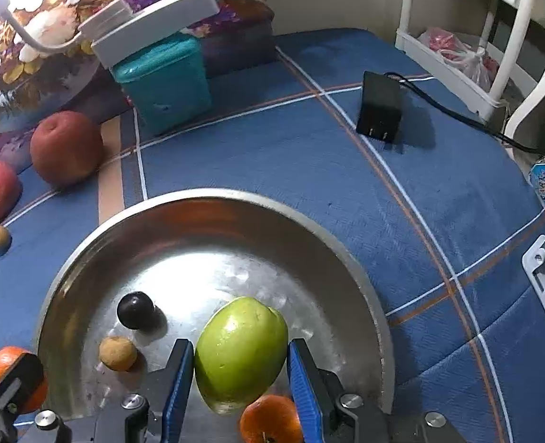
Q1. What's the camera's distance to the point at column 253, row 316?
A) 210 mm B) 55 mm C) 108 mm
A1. C) 108 mm

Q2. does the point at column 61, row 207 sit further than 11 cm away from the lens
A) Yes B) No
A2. A) Yes

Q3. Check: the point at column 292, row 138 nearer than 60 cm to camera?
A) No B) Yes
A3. B) Yes

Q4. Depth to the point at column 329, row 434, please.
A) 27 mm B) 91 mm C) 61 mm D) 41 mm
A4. C) 61 mm

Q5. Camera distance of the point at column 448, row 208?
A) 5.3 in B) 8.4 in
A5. B) 8.4 in

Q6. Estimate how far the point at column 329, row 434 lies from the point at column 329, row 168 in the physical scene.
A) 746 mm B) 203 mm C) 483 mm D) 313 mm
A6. B) 203 mm

